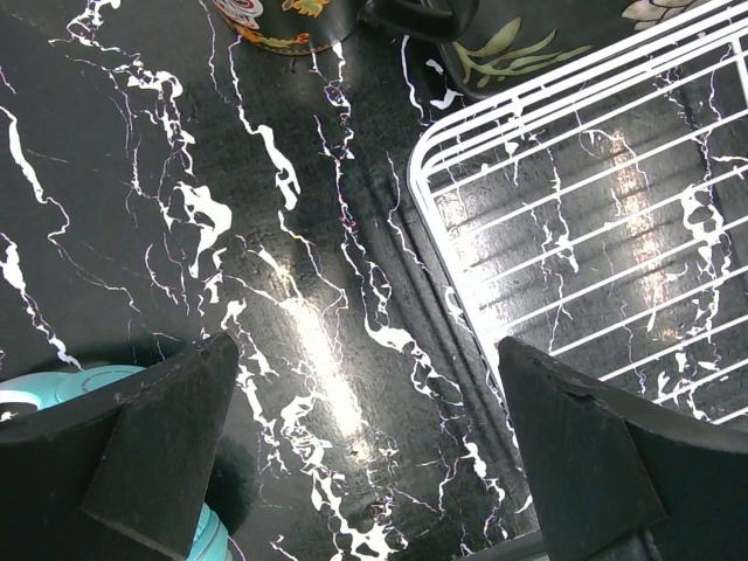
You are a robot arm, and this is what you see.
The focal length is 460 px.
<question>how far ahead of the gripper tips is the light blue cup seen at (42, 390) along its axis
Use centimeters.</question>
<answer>About 3.2 cm.</answer>
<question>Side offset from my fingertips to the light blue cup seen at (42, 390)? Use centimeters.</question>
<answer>Estimate: 17.9 cm left.</answer>
